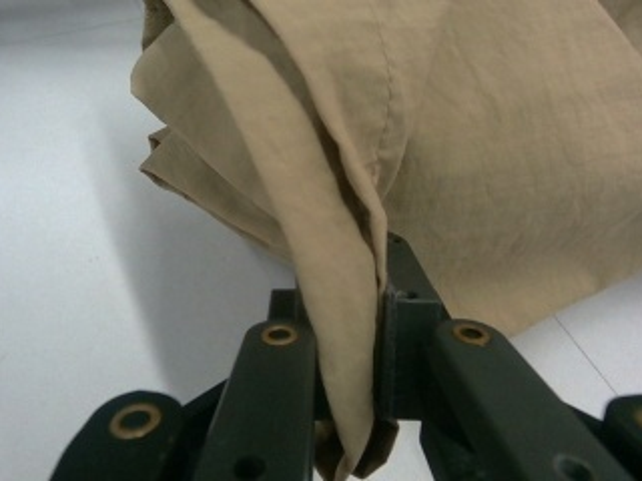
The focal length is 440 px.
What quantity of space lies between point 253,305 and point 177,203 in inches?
2.22

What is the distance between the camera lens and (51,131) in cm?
19.2

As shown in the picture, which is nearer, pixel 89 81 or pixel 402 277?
pixel 402 277

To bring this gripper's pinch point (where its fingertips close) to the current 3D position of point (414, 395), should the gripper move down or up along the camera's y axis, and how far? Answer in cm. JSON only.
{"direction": "down", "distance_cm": 1.9}

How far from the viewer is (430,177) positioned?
12.1 cm

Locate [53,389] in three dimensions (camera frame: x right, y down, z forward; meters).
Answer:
(-0.087, 0.049, 0.138)

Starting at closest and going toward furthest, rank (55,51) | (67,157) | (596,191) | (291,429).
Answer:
(291,429)
(596,191)
(67,157)
(55,51)

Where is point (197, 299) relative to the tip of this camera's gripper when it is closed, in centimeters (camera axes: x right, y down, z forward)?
(-5.1, 1.3, 4.7)

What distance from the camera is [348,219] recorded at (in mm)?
82

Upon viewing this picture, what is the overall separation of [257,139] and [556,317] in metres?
0.144

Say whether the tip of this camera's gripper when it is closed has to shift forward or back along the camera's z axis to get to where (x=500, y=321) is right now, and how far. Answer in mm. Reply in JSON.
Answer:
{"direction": "forward", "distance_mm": 27}

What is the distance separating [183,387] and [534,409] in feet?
0.384

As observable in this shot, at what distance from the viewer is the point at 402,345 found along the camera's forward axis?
78 millimetres

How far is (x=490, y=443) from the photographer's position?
52 mm

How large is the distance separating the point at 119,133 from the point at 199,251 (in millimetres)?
74

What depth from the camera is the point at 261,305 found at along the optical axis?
0.526 ft

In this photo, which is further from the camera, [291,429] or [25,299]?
[25,299]

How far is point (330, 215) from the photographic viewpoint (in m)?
0.080

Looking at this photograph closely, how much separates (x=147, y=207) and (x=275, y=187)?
0.119 m

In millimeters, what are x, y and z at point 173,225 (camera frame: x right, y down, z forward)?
(-60, -6, 174)

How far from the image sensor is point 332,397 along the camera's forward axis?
7.5 centimetres

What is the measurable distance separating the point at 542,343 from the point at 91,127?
0.690 ft

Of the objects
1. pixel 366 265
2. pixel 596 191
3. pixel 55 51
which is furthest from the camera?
pixel 55 51

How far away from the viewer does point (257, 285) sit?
0.164 m

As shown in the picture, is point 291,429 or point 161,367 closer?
point 291,429

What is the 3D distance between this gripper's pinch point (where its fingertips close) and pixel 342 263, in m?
0.033

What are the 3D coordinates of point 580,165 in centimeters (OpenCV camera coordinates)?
(7.7, -2.2, 13.0)
